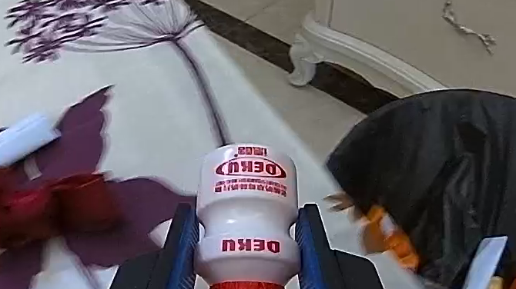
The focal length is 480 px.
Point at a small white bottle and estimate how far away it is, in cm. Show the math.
Position in the image: (245, 201)
Opposite edges: (201, 229), (290, 229)
Size in the image = 290 - 201 = 89 px
True size ≈ 2.1 cm
Distance = focal length × true size / size in the image = 480 × 2.1 / 89 = 11.3 cm
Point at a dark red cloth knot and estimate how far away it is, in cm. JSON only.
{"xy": [1, 211], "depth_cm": 15.6}
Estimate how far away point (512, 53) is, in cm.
74.2
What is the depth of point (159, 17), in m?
0.282
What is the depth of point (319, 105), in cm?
113.1
